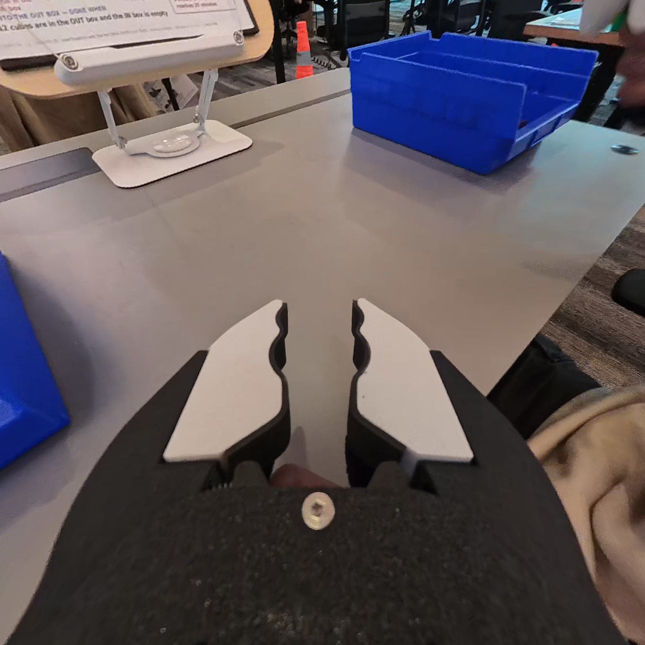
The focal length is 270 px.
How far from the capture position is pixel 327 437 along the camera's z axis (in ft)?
0.598

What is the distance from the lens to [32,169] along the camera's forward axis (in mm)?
425

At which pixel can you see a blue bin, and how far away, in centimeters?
(471, 104), 33.8 centimeters

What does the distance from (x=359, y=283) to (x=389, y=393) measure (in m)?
0.199

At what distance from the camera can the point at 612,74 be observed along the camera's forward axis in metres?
1.119

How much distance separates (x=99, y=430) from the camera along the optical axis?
18.8cm

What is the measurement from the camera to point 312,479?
0.547 feet

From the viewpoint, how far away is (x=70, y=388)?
20.6 cm

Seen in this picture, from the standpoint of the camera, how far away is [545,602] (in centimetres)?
3.9

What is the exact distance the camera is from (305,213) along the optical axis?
0.339m

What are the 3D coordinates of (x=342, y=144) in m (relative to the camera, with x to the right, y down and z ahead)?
(0.033, -0.300, 0.457)

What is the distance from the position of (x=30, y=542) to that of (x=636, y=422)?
18.75 inches

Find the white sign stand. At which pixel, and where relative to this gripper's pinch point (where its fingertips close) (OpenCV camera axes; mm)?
(171, 150), offset (-240, -265, 288)

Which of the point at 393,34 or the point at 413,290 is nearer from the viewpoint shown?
the point at 413,290

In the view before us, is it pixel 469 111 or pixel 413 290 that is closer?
pixel 413 290

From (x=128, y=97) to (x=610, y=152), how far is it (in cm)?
181.3

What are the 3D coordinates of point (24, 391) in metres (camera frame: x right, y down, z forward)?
(-0.175, 0.040, 0.159)

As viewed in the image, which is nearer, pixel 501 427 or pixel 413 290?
pixel 501 427

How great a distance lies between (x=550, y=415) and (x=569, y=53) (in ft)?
1.660
